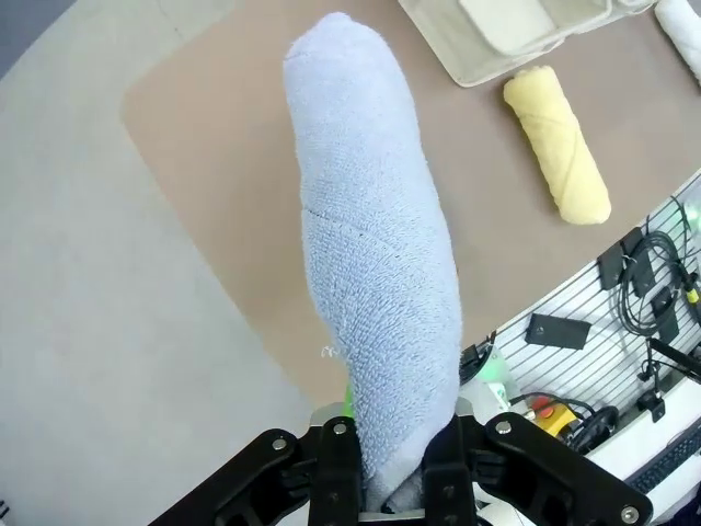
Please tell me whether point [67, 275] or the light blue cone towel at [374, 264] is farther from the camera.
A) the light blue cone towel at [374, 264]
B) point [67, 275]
B
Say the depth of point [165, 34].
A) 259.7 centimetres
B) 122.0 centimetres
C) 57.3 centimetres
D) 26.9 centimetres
B
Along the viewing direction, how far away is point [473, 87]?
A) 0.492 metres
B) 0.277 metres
A
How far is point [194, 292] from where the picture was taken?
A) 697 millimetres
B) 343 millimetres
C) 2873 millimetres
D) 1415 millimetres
D
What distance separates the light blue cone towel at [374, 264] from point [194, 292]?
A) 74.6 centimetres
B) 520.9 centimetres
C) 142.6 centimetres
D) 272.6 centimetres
C
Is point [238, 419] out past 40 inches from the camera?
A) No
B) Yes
B
